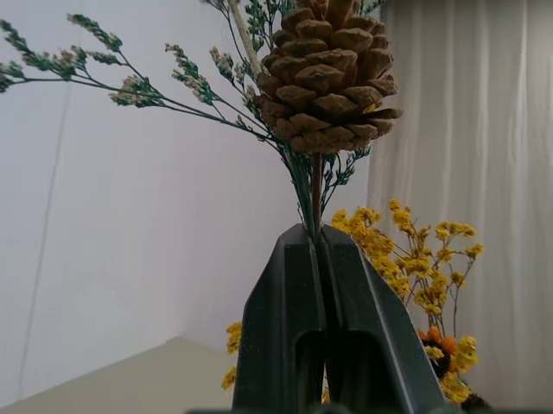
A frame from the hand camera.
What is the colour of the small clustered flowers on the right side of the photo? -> The small clustered flowers are yellow.
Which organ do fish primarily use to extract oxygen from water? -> Fish primarily use their gills to extract oxygen from water.
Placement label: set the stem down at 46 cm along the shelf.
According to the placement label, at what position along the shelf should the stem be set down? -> At 46 cm
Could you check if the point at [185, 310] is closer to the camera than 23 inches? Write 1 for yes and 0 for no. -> 0
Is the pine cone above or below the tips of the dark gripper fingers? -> Above
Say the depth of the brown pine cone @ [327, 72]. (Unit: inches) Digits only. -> 3.4
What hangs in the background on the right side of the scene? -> A pale, light-coloured curtain hangs in the background on the right.
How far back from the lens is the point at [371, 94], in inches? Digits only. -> 3.4
